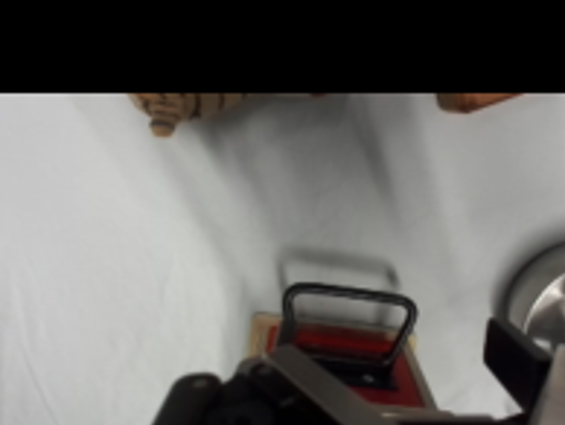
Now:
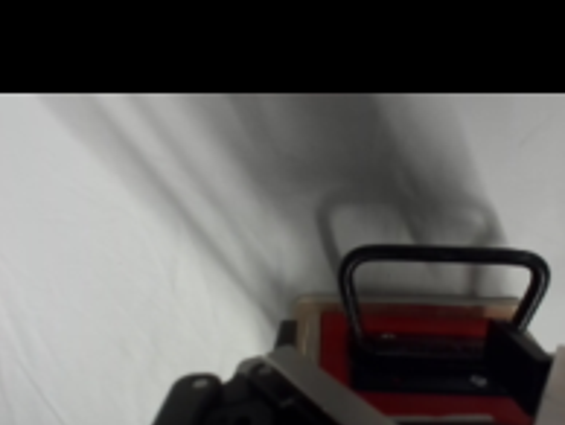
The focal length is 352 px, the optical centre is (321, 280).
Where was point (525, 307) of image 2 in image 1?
[401, 333]
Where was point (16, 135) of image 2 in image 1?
[67, 182]
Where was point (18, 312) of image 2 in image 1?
[33, 307]
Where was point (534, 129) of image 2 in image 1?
[416, 220]
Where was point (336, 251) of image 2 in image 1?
[284, 284]
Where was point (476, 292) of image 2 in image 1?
[381, 322]
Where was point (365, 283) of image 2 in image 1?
[301, 308]
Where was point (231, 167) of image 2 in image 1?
[217, 220]
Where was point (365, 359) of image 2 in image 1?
hidden
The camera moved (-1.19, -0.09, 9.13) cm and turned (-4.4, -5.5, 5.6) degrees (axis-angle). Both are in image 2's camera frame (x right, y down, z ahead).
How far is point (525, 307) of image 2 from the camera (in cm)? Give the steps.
Match in image 1: (401, 333)
Lens distortion: small
Without the rotation = (401, 333) rotated by (4.4, 5.5, -5.6) degrees = (440, 297)
Disparity in x = 440 - 525 = -85 px
Pixels from centre = 440 - 321 = 119 px
Depth = (focal length * move right - pixels from centre * move ahead) / disparity = (352 * (-1.19) - 119 * 9.13) / (-85) = (-418.88 - 1086.47) / (-85) = -1505.35 / (-85) = 17.7 cm
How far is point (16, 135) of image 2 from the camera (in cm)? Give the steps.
Match in image 1: (67, 182)
Lens distortion: small
Without the rotation = (67, 182) rotated by (4.4, 5.5, -5.6) degrees = (102, 182)
Disparity in x = 102 - 16 = 86 px
Pixels from centre = 102 - 321 = -219 px
Depth = (focal length * move right - pixels from centre * move ahead) / disparity = (352 * (-1.19) - (-219) * 9.13) / 86 = (-418.88 - (-1999.47)) / 86 = 1580.59 / 86 = 18.4 cm
